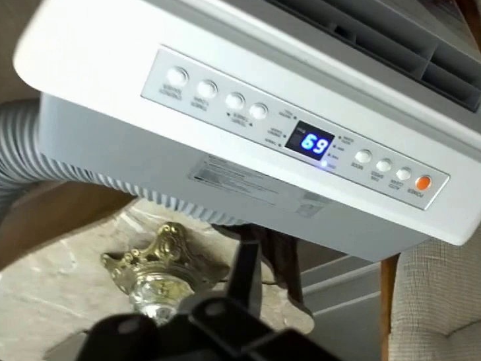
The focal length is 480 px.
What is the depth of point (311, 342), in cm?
9.5
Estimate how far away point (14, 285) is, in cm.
95.1
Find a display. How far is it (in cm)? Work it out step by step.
Position in the image: (309, 141)
Edges: (292, 133), (326, 148)
Size in pixels = √((326 - 292)² + (148 - 133)²) = 37 px
True size ≈ 3.7 cm
Depth = focal length · true size / size in pixels = 480 · 3.7 / 37 = 48.0 cm
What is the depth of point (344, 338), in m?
1.685
